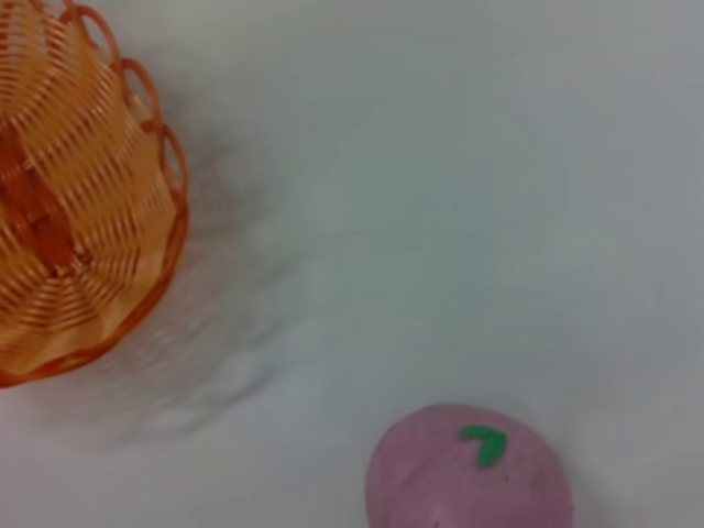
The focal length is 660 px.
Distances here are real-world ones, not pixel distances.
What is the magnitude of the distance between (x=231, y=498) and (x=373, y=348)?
0.07m

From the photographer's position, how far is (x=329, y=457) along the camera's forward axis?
0.793 feet

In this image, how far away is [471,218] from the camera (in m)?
0.27

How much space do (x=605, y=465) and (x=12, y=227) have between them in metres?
0.24

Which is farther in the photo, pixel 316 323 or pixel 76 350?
pixel 316 323

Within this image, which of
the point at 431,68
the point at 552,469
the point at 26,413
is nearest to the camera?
the point at 552,469

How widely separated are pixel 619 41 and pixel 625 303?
124 millimetres

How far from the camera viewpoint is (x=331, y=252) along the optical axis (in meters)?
0.27

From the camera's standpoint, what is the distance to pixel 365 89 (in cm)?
29.4

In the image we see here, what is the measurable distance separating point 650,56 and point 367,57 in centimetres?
12.6

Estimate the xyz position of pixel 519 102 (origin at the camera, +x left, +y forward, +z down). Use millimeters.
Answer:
(-70, 292, -71)

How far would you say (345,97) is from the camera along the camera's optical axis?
29.3 cm

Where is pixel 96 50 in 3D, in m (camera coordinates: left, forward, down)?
(0.102, 0.262, -0.084)

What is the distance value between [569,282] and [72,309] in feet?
0.62

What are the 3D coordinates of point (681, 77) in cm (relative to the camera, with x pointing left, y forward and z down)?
(-14.2, 29.6, -8.3)

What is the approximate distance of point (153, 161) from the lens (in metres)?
0.25

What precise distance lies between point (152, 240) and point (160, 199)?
0.01 m

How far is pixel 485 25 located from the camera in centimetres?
30.5

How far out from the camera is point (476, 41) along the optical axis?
303mm

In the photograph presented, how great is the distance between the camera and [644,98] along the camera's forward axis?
293mm

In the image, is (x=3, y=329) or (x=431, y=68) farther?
(x=431, y=68)

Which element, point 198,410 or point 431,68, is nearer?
point 198,410

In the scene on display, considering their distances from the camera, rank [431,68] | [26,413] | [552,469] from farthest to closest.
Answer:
1. [431,68]
2. [26,413]
3. [552,469]
